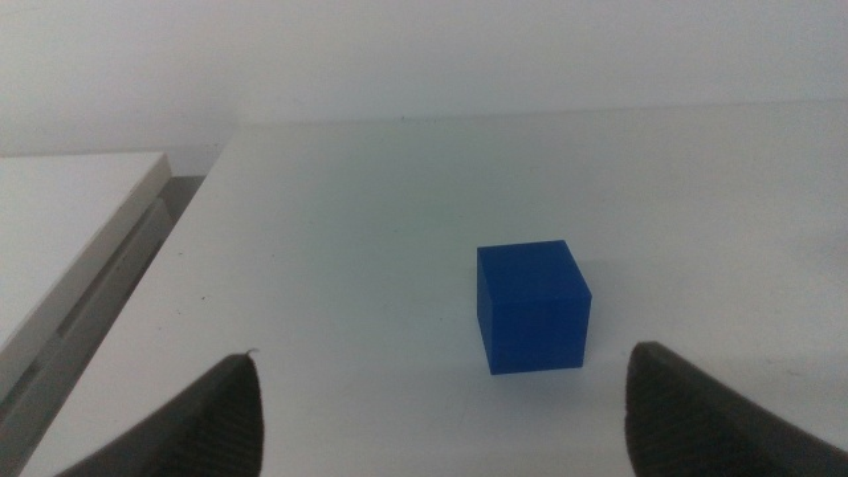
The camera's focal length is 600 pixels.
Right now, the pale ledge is 0.407 m from the gripper tips.
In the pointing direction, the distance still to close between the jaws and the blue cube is 0.159 m.
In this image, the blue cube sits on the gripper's right.
